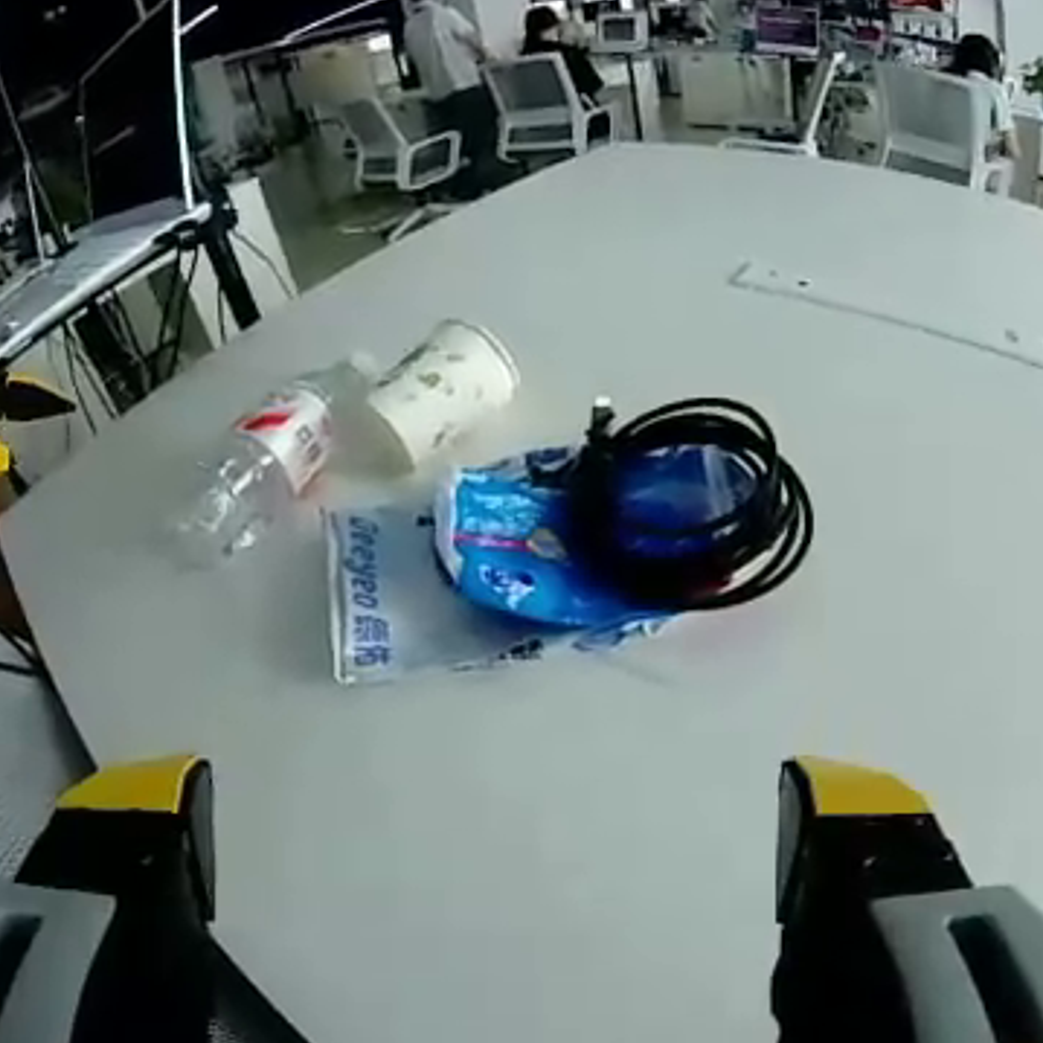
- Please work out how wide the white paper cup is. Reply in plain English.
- I'd put it at 56 mm.
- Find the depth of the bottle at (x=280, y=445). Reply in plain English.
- About 337 mm.
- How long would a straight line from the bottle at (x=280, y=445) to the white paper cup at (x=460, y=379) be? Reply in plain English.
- My estimate is 109 mm.
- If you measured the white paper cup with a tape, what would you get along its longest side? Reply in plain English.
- My estimate is 83 mm.
